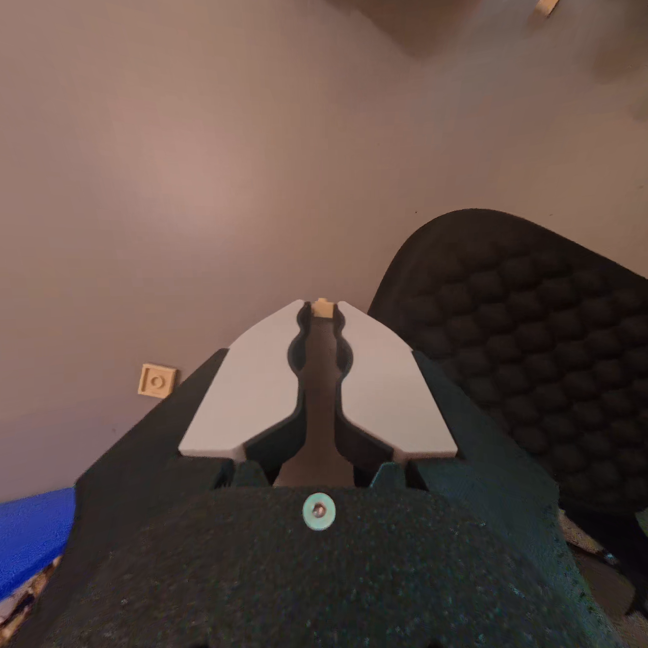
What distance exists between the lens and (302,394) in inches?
3.03

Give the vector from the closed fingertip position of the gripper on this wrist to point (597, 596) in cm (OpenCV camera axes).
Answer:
(21.6, 22.4, 7.0)

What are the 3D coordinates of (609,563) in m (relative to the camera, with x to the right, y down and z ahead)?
(0.228, 0.191, 0.217)

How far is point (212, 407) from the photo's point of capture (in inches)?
2.87

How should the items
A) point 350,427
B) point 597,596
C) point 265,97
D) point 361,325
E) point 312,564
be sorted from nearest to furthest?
1. point 312,564
2. point 350,427
3. point 361,325
4. point 265,97
5. point 597,596

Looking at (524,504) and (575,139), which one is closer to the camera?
(524,504)

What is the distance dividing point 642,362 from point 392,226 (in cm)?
14.1

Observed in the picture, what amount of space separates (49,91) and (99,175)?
45 millimetres

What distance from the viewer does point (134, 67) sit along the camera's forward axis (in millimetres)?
135

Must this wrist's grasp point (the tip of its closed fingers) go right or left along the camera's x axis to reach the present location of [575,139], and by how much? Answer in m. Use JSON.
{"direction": "right", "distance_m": 0.136}

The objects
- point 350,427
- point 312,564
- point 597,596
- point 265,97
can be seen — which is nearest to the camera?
point 312,564

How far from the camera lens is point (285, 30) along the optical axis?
13.7cm

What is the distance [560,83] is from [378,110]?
3.84 inches

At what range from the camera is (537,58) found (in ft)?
0.467

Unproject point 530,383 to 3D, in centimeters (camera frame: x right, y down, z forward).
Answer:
(10.1, 2.9, 13.4)

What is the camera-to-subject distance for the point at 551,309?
132 millimetres

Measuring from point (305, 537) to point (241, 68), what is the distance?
19.2cm

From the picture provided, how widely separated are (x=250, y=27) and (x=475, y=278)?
167 mm

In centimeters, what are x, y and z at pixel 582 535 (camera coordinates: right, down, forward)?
(20.0, 16.4, 21.1)

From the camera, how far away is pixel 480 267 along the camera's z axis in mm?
129

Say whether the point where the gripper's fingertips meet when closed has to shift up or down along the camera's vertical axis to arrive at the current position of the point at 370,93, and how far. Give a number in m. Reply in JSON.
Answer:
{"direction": "up", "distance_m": 0.109}

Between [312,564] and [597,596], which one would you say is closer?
[312,564]

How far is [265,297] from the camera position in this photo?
0.145 m

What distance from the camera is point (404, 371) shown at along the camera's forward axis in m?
0.086

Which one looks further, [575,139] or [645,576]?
[645,576]

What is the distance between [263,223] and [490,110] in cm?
13.4

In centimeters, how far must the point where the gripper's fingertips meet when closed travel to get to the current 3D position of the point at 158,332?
8.8
